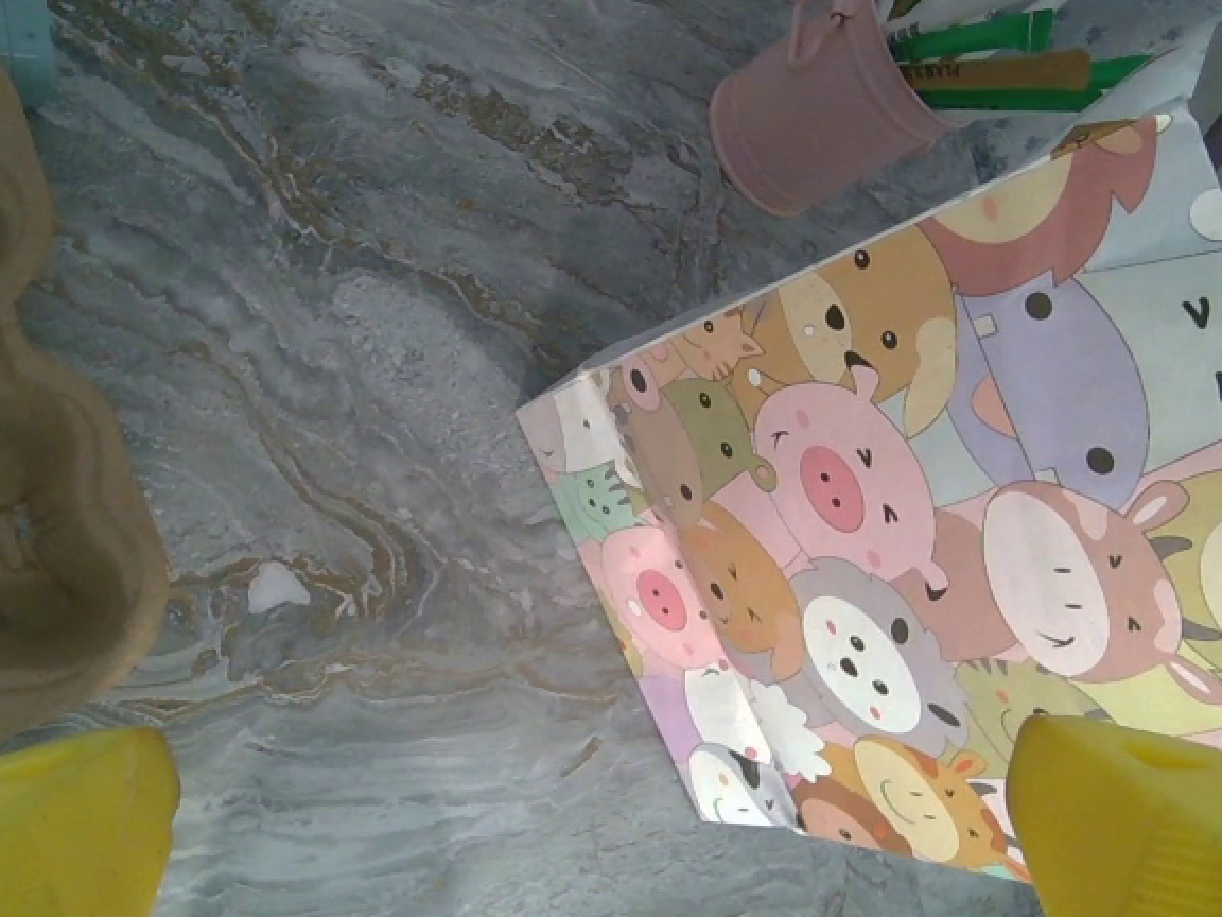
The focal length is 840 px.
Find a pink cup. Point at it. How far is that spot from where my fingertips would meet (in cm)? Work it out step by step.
Where the fingertips would meet: at (586, 768), depth ≈ 9.3 cm
Pink cup: at (822, 109), depth ≈ 43.0 cm
Ahead = object depth − fingertip depth = 43.0 − 9.3 = 33.7 cm
Right of the fingertips ≈ 12.7 cm
Down from the fingertips ≈ -21.5 cm
Distance = √(ahead² + right² + down²) = √(33.7² + 12.7² + (-21.5)²) = 41.9 cm
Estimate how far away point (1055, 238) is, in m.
0.17
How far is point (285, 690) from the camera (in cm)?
29.5
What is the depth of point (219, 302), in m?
0.31
